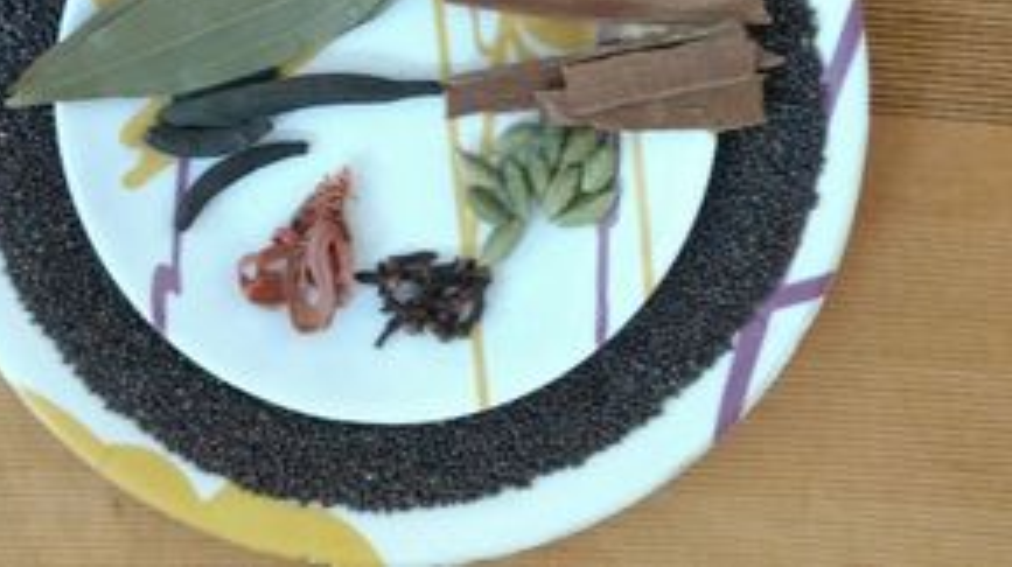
A straight line from the spot at pixel (684, 271) to the orange dried spice at pixel (306, 260) would be 10.7 cm long.
The distance between the lens and the orange dried spice is 65.8 cm.
The distance of the spot at pixel (404, 260) from the white ceramic plate at pixel (393, 134) is about 3.6 cm.
From the spot at pixel (527, 369) to the spot at pixel (376, 1) it is 11.2 cm.
The depth at the white ceramic plate at pixel (393, 134) is 67.1 cm.
The spot at pixel (376, 1) is at a depth of 67.0 cm.
In this image, the depth of the spot at pixel (527, 369) is roughly 65.6 cm.
